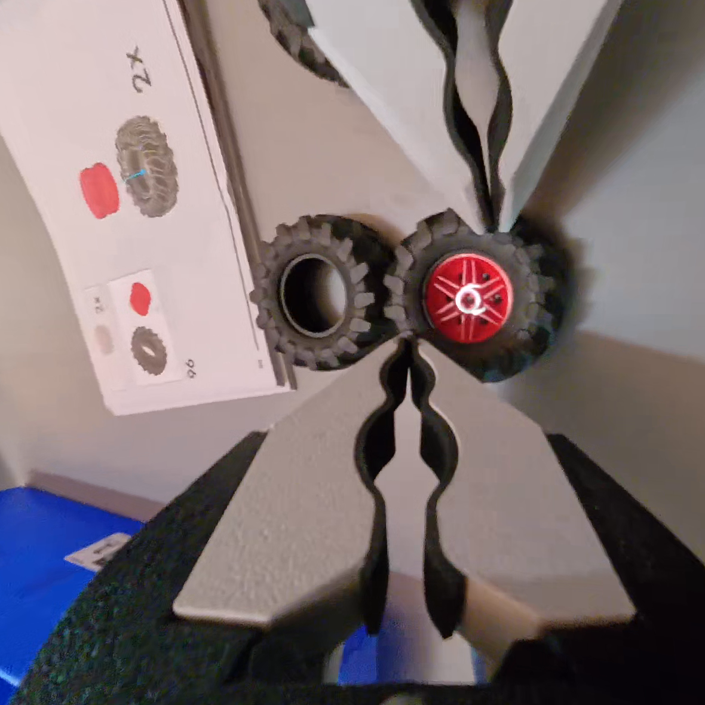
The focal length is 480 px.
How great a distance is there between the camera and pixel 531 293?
0.136 metres

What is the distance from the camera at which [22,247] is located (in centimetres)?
29.5

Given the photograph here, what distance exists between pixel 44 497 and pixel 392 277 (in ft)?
0.957

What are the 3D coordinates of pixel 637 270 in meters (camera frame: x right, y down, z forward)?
(0.089, -0.025, 0.142)

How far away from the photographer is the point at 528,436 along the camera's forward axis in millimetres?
92

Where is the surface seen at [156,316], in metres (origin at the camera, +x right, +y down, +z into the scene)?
(-0.092, -0.015, 0.248)

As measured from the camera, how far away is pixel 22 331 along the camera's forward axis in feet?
1.022

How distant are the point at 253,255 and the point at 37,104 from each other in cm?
13.1

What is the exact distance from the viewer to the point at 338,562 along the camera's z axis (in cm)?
6.9

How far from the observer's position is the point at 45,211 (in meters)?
0.271

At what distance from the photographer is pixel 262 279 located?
184mm

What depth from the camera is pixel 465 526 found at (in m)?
0.073

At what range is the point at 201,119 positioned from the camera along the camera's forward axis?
0.682ft

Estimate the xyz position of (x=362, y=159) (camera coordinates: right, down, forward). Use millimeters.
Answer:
(6, -69, 183)
